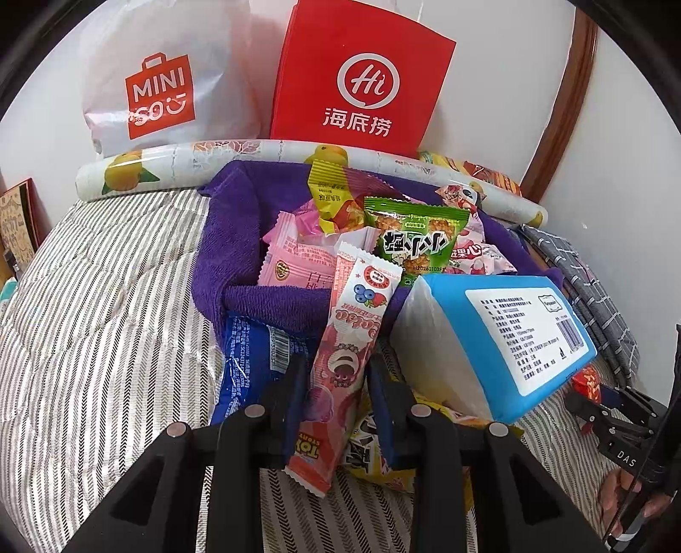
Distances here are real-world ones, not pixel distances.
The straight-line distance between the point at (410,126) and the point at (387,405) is 37.9 centimetres.
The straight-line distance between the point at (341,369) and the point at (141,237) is 21.5 centimetres.
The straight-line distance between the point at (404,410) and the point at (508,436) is 3.6 centimetres.
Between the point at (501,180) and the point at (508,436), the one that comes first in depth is the point at (508,436).
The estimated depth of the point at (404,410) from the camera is 7.7 centimetres.
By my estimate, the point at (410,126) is 31.5 centimetres from the camera.
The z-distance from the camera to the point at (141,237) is 18.8 centimetres.
